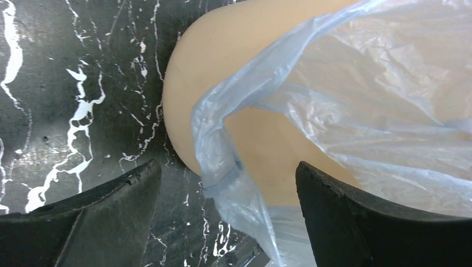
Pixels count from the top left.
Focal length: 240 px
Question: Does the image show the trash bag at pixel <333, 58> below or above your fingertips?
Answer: Above.

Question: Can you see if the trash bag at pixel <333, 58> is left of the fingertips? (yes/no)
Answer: No.

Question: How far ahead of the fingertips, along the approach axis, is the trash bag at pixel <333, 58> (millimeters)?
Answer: 31 mm.

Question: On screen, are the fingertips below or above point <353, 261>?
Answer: Above.

